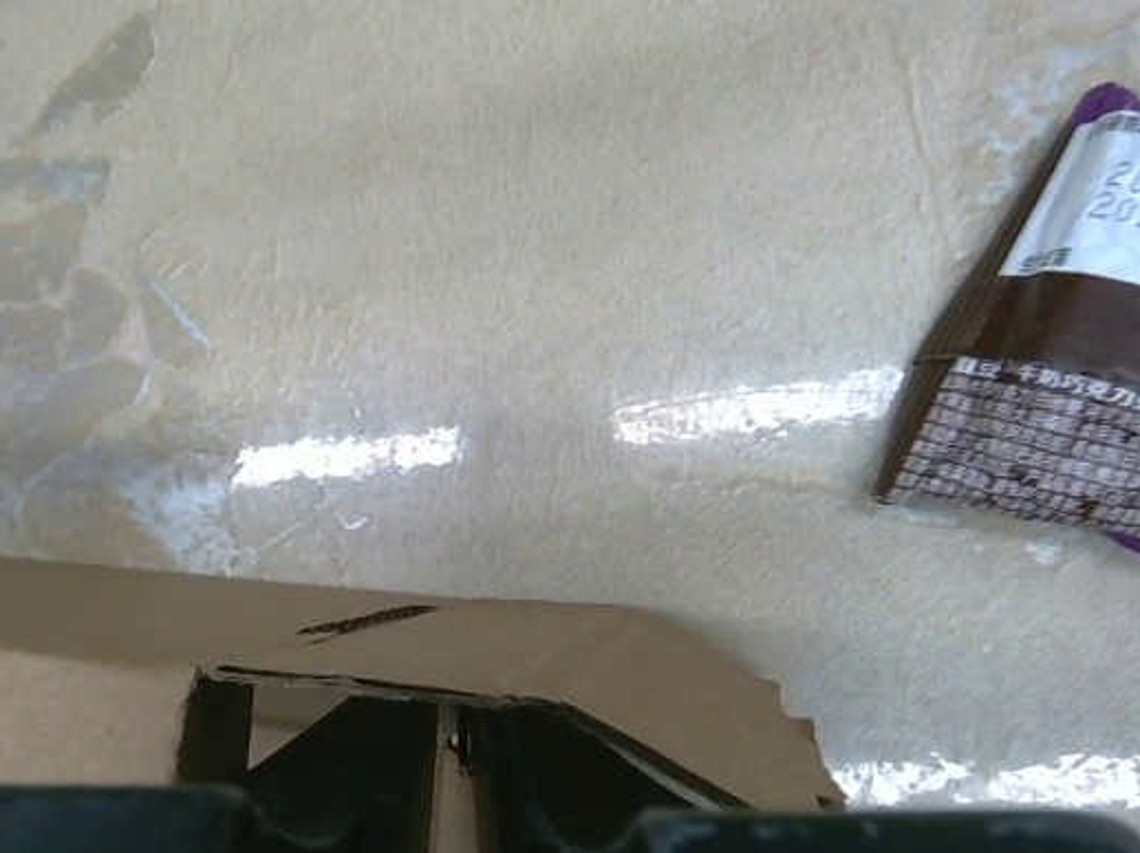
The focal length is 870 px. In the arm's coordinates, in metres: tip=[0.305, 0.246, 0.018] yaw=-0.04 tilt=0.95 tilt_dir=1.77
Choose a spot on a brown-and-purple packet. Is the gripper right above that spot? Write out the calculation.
Brown-and-purple packet: pixel (1017, 424)
Where the gripper would land: (456, 644)
Offset right in the picture ≈ 0.084 m
Offset up in the picture ≈ 0.032 m
Picture right, in the arm's axes = (cos(yaw), sin(yaw)) = (cos(-0.04), sin(-0.04)) = (0.999, -0.040)
Picture up, in the arm's axes = (-sin(yaw), cos(yaw)) = (0.040, 0.999)
Move = offset right × picture right + offset up × picture up = 0.084 × (0.999, -0.040) + 0.032 × (0.040, 0.999) = (0.085, 0.029) m
New position = tip + move = (0.305, 0.246) + (0.085, 0.029) = (0.390, 0.275) m
Length of the move = √(0.085² + 0.029²) = 0.090 m
Lined up (within 0.02 m)? 0.090 ≥ 0.02, so no
